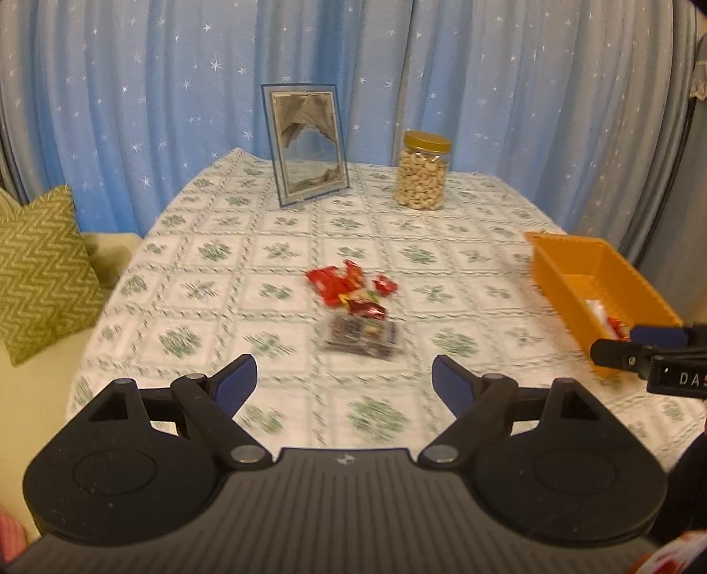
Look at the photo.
- Who's closer to the camera, point column 477, row 413 or point column 615, row 176?
- Point column 477, row 413 is in front.
- Check which of point column 406, row 436 and point column 434, row 33 is farther from the camera.
- I'd go with point column 434, row 33.
- Is point column 579, row 72 at a shallower depth than point column 617, row 204?
- yep
- Is it more than 60 cm from the camera to point column 173, row 118?
- yep
